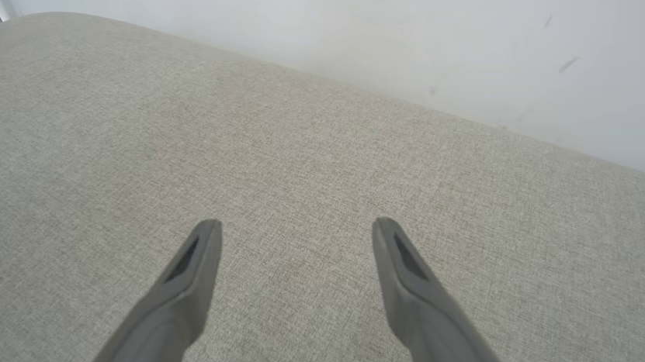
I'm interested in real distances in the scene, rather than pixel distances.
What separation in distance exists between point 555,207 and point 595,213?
0.078 ft

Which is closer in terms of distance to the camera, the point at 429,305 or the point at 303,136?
the point at 429,305

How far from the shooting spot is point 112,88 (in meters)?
0.295

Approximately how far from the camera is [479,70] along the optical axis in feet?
1.361

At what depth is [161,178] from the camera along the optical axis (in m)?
0.220

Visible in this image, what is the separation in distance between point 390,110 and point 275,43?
0.281 metres

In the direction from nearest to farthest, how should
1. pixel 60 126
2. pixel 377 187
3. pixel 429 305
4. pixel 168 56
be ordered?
pixel 429 305
pixel 377 187
pixel 60 126
pixel 168 56

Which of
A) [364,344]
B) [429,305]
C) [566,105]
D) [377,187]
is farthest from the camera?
[566,105]

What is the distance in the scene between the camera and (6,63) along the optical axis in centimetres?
33.1

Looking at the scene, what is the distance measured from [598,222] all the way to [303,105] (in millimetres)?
204

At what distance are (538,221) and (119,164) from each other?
9.70 inches

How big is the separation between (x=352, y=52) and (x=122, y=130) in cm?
30.7

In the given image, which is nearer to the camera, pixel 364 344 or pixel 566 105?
pixel 364 344

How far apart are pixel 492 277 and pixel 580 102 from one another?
11.68 inches

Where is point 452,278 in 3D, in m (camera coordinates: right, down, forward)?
(0.061, 0.046, 0.181)

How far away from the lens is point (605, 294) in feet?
0.592

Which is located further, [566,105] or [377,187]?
[566,105]

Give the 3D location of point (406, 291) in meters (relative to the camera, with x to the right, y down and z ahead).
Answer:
(0.019, 0.025, 0.085)

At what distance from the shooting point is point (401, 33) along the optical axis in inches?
16.92

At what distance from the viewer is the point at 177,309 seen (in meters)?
0.077

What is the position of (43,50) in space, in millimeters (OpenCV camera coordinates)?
(-268, -126, 352)

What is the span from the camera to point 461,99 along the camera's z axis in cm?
44.6

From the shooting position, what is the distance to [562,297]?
177 millimetres
